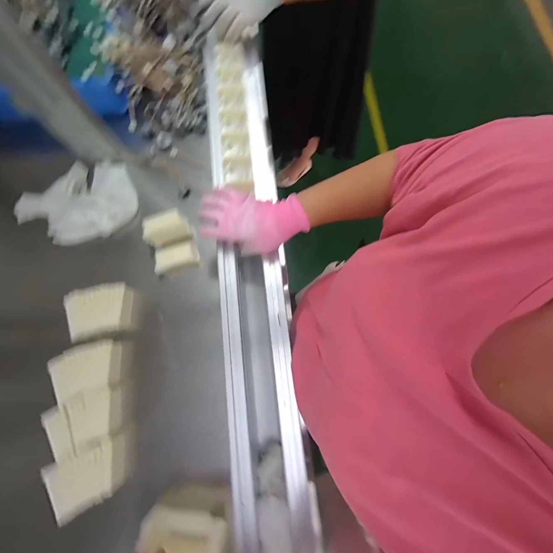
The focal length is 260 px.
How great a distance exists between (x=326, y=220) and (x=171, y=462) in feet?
2.064

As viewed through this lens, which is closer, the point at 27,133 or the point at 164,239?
the point at 164,239

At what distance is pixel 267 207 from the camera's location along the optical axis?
15.23 inches

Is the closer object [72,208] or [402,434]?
[402,434]

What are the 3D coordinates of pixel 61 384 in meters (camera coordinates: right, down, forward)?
(-0.386, 0.195, 0.469)

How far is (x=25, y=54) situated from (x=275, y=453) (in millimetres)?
764

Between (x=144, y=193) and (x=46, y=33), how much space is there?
41.3 cm

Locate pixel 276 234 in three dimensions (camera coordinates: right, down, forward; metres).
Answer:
(0.000, -0.063, 0.393)

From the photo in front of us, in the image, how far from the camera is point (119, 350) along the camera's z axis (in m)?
0.513

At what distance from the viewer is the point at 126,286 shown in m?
0.529

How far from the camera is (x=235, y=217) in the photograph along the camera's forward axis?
1.291 ft

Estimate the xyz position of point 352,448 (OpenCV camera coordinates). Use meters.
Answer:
(0.068, 0.153, 0.233)

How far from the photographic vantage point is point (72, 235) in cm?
56.4

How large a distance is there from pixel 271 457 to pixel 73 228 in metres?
0.605

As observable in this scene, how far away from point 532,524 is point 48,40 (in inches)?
43.08

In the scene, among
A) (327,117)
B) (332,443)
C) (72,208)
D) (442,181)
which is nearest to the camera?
(442,181)

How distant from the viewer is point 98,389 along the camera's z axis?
1.586 ft

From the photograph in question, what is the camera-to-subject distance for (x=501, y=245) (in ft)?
0.569

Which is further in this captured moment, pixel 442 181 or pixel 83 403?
pixel 83 403

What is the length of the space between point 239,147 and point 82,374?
51.0cm

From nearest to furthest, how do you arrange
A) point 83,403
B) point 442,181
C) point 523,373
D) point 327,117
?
point 523,373 → point 442,181 → point 83,403 → point 327,117

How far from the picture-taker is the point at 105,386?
1.599 feet

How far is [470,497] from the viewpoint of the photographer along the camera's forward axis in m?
0.159
